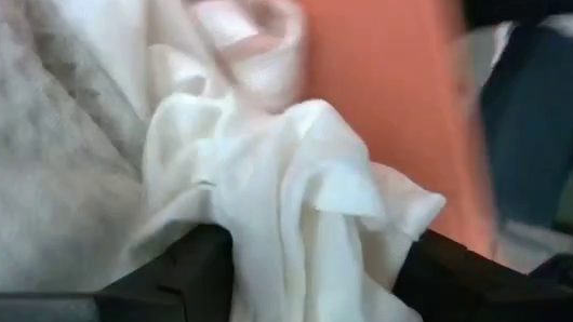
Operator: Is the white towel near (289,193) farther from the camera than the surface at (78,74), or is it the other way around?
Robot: The surface at (78,74)
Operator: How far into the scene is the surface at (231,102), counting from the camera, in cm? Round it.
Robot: ~10 cm
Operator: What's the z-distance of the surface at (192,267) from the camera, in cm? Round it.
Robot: ~7 cm
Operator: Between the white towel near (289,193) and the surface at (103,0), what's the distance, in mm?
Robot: ~86 mm
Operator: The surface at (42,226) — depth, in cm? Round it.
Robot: ~9 cm
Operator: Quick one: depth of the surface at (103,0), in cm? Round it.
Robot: ~11 cm
